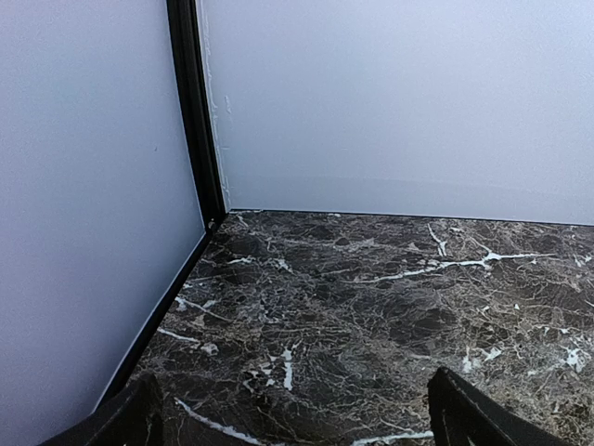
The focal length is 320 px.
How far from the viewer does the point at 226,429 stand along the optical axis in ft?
0.629

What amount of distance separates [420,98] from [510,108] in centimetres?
13.4

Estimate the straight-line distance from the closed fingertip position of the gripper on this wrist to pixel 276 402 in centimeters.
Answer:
14.2

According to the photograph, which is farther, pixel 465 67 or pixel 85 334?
pixel 465 67

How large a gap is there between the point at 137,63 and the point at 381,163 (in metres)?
0.342

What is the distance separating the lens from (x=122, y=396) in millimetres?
73

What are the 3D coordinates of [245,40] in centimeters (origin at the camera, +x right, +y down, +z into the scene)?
(-5.9, -24.7, 37.7)

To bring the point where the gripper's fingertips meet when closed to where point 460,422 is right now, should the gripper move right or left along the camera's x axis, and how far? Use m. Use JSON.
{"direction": "right", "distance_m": 0.047}

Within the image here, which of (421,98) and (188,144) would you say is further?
(188,144)

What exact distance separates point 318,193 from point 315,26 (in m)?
0.239

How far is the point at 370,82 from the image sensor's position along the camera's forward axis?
1.236 ft

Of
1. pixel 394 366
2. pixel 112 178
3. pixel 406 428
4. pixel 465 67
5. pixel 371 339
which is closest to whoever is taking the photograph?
pixel 406 428

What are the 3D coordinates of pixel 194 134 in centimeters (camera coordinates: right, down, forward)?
(-13.8, -13.1, 43.6)

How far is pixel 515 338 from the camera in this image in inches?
8.94

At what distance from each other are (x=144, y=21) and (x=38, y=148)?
21.8cm

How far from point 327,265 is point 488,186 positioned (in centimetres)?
28.1

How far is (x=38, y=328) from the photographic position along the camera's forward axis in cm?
18.6

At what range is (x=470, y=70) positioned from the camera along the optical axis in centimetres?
33.7

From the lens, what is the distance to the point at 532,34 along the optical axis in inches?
11.26

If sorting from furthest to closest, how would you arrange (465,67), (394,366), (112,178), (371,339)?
1. (465,67)
2. (112,178)
3. (371,339)
4. (394,366)

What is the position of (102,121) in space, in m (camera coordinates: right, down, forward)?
(-0.183, -0.101, 0.264)

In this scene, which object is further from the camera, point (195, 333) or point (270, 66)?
point (270, 66)

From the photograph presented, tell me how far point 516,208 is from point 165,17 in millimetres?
586

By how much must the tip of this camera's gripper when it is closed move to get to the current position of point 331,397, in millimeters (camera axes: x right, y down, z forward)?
(29, 73, 118)

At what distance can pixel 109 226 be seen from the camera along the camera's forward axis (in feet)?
0.922

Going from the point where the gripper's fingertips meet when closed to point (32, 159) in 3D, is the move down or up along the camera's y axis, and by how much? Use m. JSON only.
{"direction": "up", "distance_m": 0.104}

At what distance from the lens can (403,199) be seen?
0.449m
